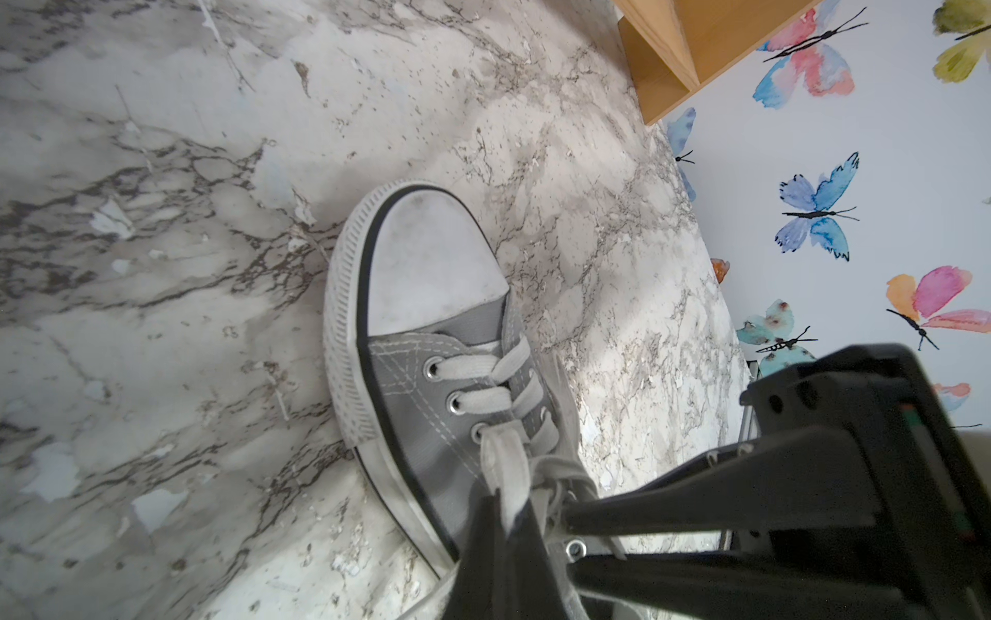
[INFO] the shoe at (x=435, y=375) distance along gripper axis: 0.04 m
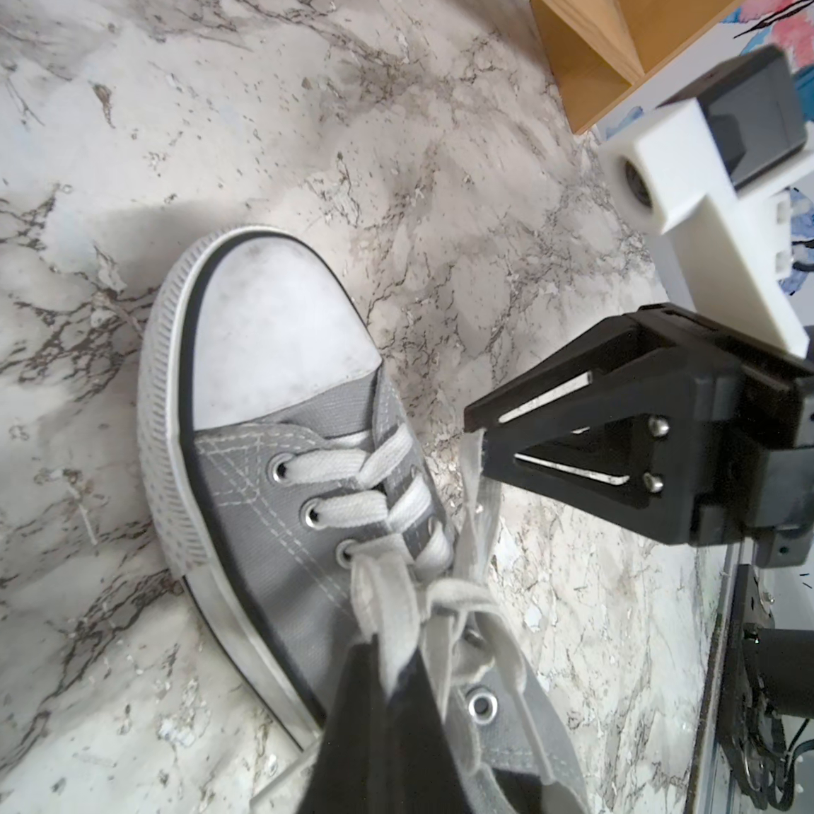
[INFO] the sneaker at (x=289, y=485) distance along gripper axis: 0.05 m
